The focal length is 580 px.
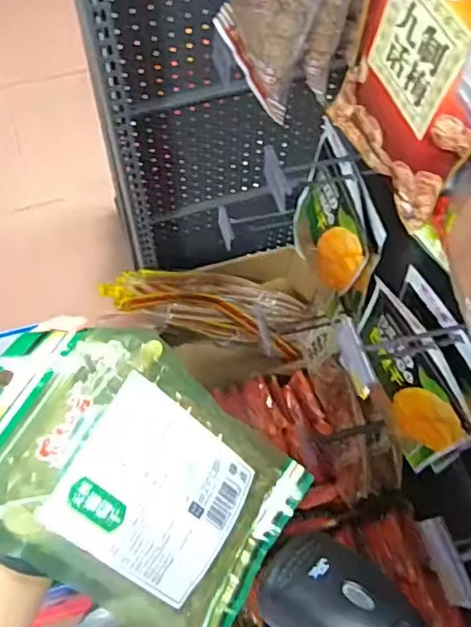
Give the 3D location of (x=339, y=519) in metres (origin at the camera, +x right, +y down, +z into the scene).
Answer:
(0.178, 0.355, 1.052)

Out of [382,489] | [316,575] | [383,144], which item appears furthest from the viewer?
[382,489]

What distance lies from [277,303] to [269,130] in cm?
39.8

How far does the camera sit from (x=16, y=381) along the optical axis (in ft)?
1.12

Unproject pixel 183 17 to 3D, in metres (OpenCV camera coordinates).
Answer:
(-0.071, -0.403, 0.760)

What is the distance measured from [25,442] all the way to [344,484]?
75.9 centimetres

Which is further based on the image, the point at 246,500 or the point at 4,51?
the point at 4,51

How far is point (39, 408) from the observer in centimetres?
34.5

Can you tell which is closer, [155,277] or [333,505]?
[333,505]

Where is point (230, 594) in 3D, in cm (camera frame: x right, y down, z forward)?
(-0.4, 19.3, 41.8)

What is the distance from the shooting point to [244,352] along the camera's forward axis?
1.25m

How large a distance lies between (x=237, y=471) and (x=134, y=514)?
82 mm

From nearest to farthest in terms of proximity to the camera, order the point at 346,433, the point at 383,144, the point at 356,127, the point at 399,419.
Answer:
the point at 383,144
the point at 356,127
the point at 399,419
the point at 346,433

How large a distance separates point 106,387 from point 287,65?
1.209 feet

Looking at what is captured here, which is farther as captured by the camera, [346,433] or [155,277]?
[155,277]

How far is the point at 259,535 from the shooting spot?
433 mm

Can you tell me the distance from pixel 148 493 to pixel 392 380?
1.217 ft

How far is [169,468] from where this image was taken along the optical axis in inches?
15.05

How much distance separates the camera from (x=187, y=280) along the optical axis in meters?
1.24

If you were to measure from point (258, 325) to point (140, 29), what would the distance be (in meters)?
0.68

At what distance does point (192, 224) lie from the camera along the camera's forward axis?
3.918 ft

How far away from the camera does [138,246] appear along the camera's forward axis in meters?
1.10

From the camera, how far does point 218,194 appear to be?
1139 mm
